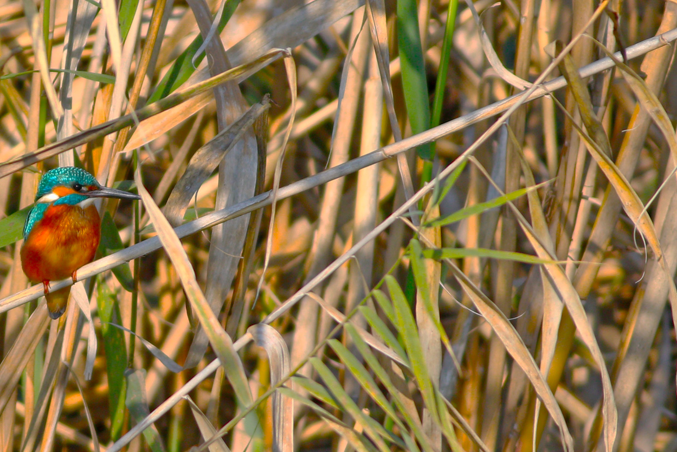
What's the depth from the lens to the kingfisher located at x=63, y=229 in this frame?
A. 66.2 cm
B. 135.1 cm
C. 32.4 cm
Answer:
A. 66.2 cm
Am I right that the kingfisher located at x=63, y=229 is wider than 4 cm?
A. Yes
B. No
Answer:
A. Yes
